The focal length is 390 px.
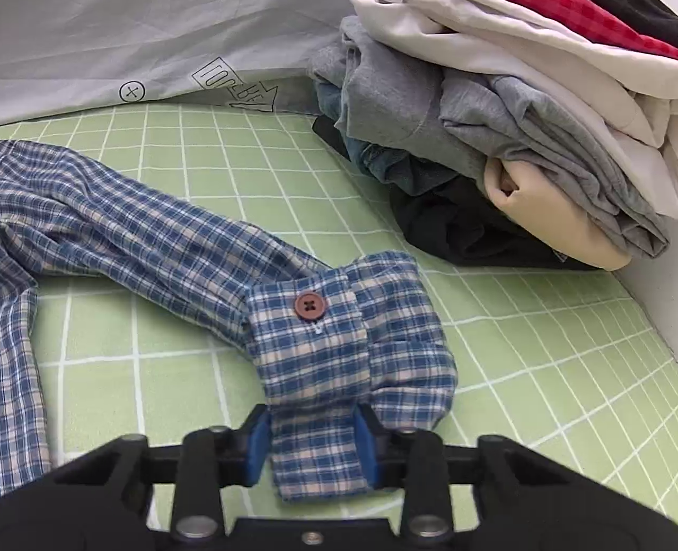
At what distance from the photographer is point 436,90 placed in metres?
0.230

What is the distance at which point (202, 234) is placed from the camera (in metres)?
0.173

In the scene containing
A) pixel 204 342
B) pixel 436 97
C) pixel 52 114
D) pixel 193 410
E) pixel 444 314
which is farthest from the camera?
pixel 52 114

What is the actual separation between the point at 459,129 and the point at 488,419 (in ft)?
0.546

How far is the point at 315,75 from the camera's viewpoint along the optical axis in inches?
13.28

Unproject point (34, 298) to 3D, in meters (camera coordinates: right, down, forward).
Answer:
(-0.160, 0.008, 0.163)

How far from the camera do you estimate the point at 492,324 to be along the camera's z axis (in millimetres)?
262

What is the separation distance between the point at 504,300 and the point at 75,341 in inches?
11.31

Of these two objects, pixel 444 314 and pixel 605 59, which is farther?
pixel 444 314

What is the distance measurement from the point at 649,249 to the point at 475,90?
0.216 metres

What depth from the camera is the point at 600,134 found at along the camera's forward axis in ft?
0.667

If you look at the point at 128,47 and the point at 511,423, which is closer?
the point at 511,423

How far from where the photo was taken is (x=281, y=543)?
4.8cm

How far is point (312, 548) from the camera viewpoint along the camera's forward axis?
0.157 feet

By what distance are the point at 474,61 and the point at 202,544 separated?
0.242 m

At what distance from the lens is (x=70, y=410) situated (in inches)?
5.39

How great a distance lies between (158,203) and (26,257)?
8.2 cm

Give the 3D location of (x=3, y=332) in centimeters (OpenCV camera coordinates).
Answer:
(-16.1, 2.2, 13.8)

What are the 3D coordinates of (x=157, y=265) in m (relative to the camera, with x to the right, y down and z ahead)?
(-0.085, -0.006, 0.173)

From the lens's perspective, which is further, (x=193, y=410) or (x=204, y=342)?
(x=204, y=342)

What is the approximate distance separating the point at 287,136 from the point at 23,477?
0.377m

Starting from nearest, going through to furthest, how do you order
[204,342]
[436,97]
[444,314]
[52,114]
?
[204,342] → [436,97] → [444,314] → [52,114]

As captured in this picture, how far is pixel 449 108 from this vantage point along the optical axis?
0.212 m
